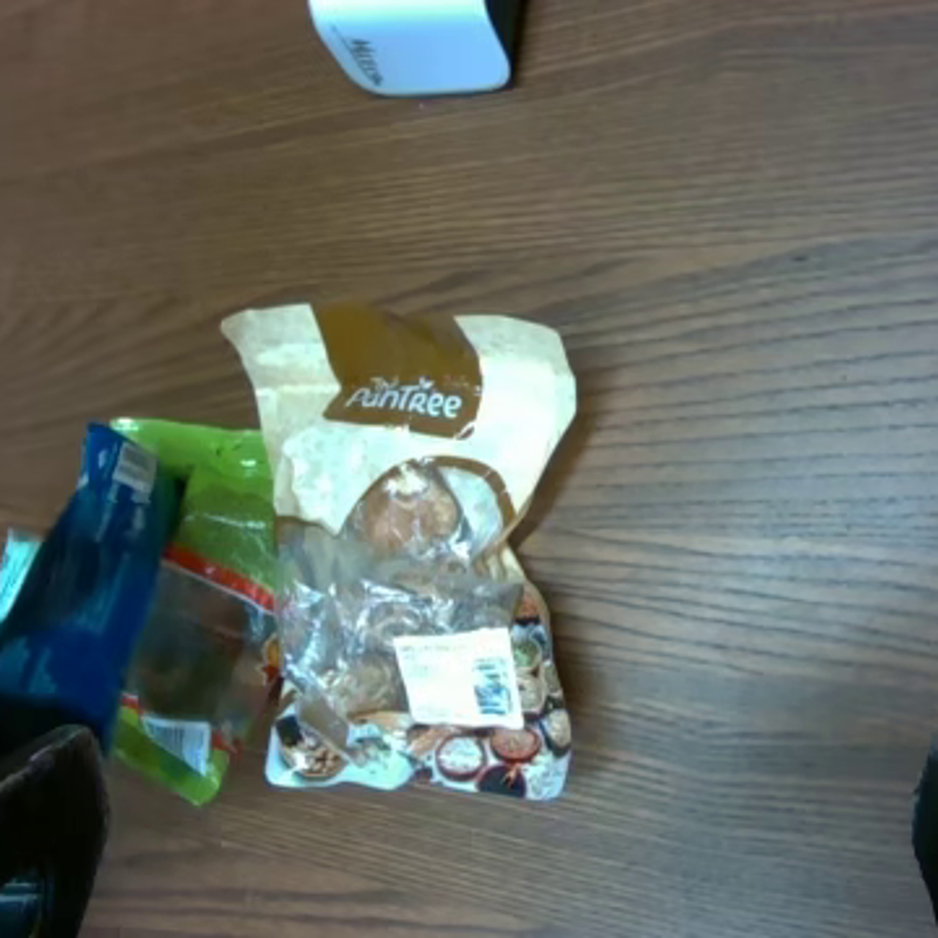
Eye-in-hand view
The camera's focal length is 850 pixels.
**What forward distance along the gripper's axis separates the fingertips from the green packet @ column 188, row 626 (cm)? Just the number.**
24.7

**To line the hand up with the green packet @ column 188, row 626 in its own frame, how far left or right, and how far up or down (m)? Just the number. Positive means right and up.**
-0.146, -0.156

